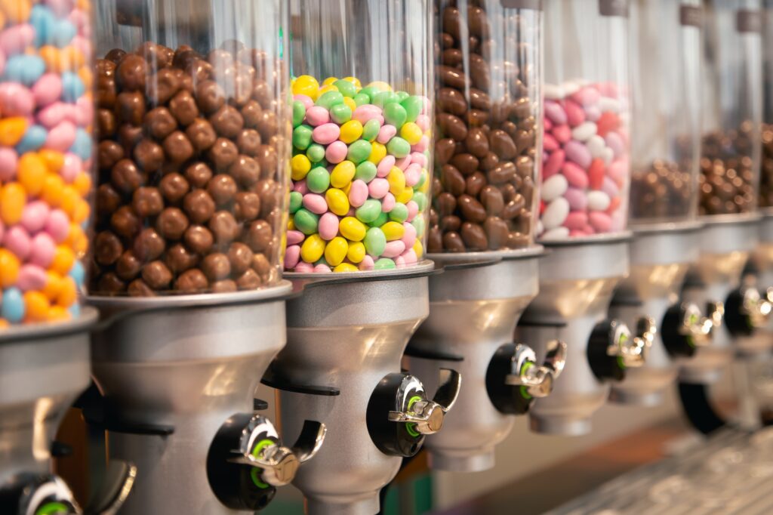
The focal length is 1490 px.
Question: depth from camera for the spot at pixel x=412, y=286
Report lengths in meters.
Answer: 1.22 m.

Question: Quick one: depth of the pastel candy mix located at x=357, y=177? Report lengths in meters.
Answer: 1.20 m.

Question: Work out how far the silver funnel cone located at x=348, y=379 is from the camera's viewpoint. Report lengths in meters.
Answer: 1.22 m.

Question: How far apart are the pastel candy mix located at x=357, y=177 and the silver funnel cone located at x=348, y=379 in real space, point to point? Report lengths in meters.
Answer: 0.16 m.

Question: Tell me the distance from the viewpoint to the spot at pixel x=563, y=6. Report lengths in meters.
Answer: 1.49 m.

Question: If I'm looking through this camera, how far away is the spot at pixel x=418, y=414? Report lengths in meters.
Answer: 1.21 m.

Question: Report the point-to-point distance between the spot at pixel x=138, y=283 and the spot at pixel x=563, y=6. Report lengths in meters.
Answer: 0.61 m.

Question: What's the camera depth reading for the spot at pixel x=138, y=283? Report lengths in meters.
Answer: 1.07 m.

